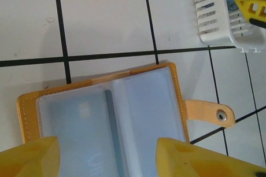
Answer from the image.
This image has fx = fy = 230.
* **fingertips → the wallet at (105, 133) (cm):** 8
